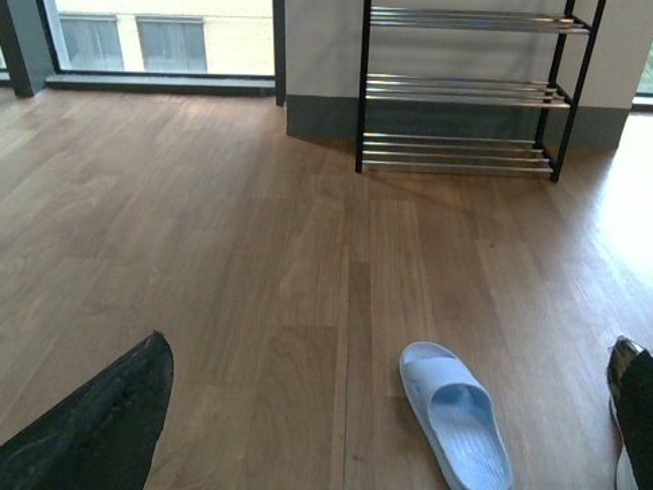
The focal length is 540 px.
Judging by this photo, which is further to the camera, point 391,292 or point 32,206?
point 32,206

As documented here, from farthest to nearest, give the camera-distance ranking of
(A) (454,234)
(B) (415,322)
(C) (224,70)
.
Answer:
(C) (224,70)
(A) (454,234)
(B) (415,322)

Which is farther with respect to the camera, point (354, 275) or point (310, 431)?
point (354, 275)

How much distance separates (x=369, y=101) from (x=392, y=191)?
1.241ft

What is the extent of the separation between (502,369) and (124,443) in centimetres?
76.1

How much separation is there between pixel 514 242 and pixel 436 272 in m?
0.203

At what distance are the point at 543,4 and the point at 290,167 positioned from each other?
727 millimetres

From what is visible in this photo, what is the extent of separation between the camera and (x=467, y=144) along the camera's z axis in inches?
57.63

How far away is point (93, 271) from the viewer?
96.3cm

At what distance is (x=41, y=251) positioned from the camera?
1.022 metres

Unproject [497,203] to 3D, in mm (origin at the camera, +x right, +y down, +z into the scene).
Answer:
(380, -91, 1185)

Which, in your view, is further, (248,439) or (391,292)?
(391,292)

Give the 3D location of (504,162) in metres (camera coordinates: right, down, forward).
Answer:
(0.453, -0.211, 1.356)

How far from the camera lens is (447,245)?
1.034 m

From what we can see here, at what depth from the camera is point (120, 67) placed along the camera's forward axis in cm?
193.7

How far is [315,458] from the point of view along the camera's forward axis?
0.651 meters

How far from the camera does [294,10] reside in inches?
52.79

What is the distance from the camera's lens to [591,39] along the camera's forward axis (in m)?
1.203

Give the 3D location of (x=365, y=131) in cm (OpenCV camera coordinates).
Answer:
(11.2, -32.4, 152.4)

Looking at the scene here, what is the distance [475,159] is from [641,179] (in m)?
0.402

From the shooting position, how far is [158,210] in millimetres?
1148

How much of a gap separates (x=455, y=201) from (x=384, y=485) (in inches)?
28.03

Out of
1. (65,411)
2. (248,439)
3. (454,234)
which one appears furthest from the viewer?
(454,234)
